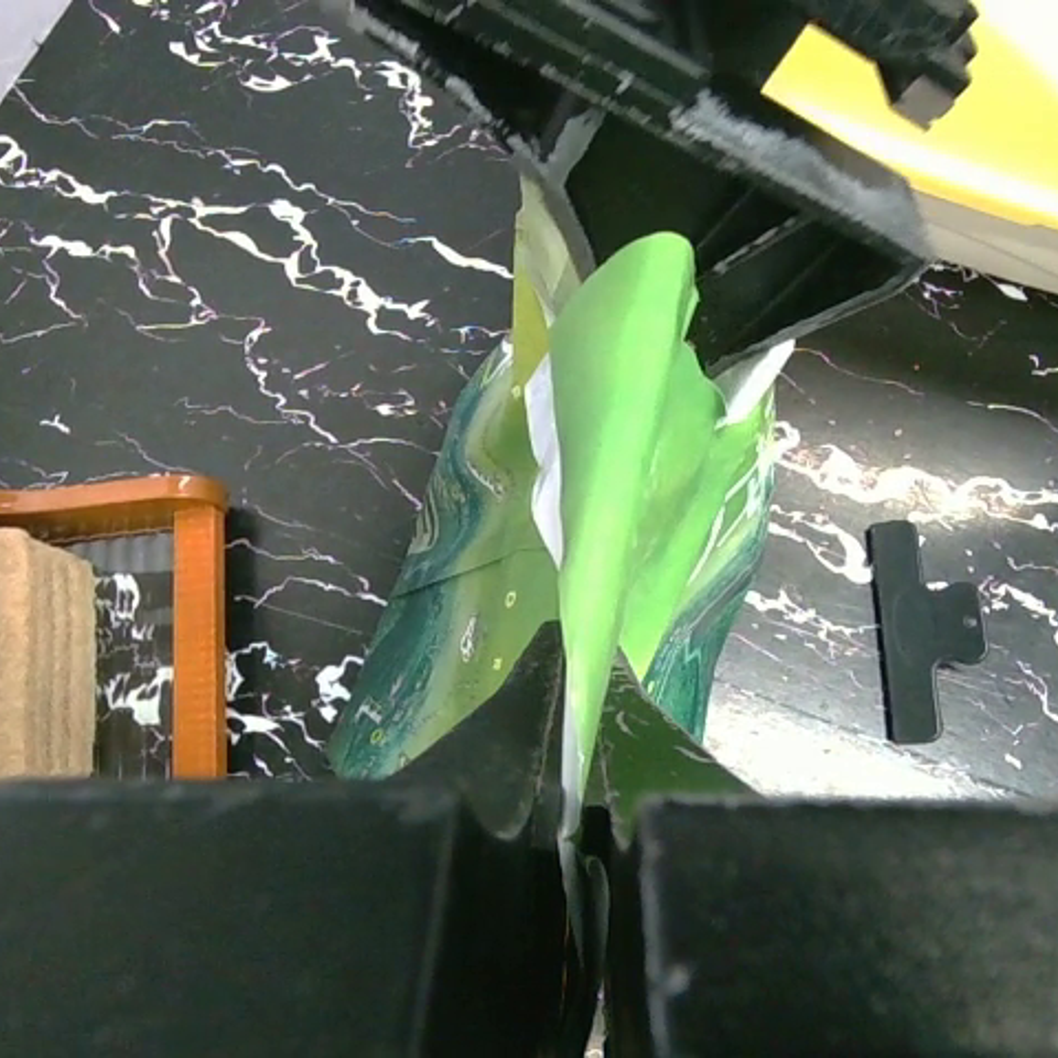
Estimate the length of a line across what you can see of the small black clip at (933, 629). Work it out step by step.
Physical span ~ 4.5 cm
Edge pixels: (877, 635), (980, 624)
Span in pixels = sqrt((980 - 877)**2 + (635 - 624)**2) = 104 px
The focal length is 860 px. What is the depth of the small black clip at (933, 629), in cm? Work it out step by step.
Distance from the camera = focal length * physical span / span in pixels = 860 * 4.5 / 104 = 37.2 cm
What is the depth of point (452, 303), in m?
0.442
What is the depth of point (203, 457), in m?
0.418
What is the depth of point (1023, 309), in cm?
44.2
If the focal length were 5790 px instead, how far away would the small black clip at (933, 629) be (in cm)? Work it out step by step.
Distance from the camera = focal length * physical span / span in pixels = 5790 * 4.5 / 104 = 250.5 cm
